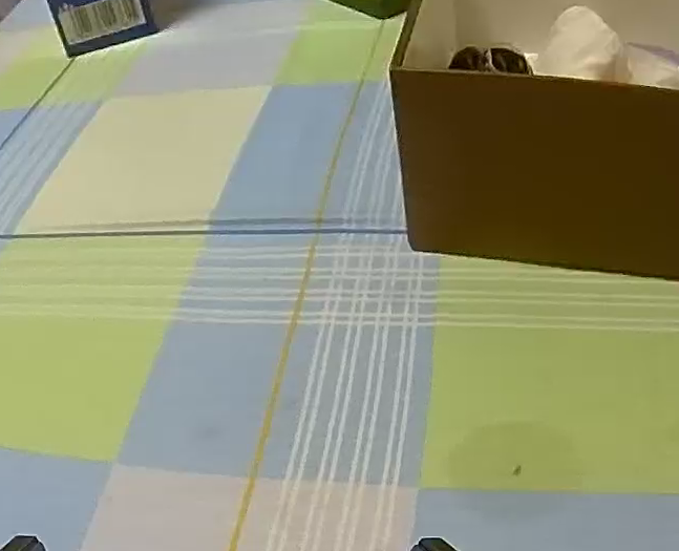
Checking: how far is pixel column 672, row 103 from my camera right now? In inches, please.
13.3 inches or so.
Checking: how far is pixel column 67, row 72 from my camera right now? In inches, please.
27.0 inches or so.
Checking: how far is pixel column 158, row 469 from my camera right now? In inches, please.
14.1 inches or so.
Checking: how far is pixel column 653, row 23 from my camera right now? In inches, please.
21.6 inches or so.
